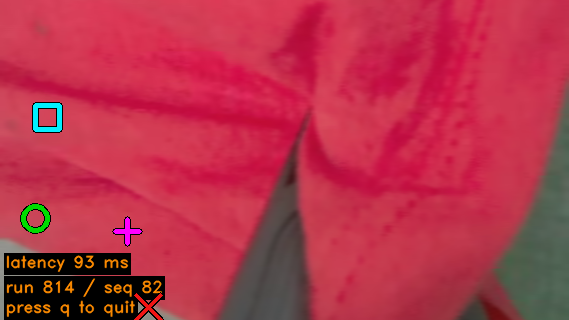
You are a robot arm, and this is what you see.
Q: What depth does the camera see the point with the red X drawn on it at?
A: Approx. 0.17 meters
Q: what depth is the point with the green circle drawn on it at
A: Approx. 0.17 meters
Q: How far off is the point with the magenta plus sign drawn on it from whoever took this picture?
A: Approx. 0.15 meters
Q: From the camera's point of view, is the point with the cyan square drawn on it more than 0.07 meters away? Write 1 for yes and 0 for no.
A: 1
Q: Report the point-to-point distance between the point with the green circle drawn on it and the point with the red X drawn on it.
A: Approx. 0.05 meters
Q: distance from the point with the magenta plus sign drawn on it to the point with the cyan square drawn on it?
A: Approx. 0.05 meters
